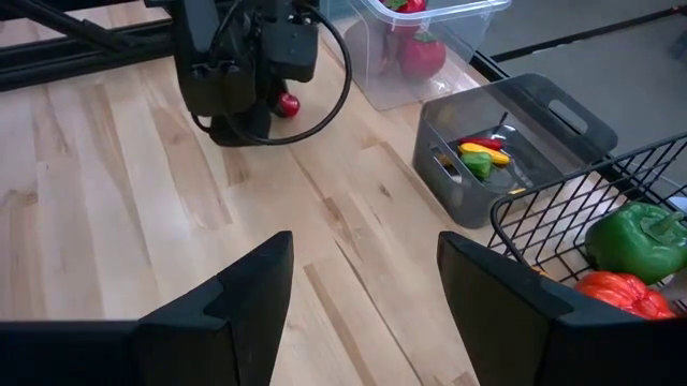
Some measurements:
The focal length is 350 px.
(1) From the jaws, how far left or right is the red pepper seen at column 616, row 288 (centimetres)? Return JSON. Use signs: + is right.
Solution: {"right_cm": 22.7}
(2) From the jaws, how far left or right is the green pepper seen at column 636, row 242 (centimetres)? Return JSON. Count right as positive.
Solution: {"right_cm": 25.8}
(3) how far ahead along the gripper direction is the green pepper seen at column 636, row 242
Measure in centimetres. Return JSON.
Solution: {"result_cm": 18.3}
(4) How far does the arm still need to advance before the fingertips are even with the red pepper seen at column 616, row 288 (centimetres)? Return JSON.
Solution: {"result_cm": 15.4}
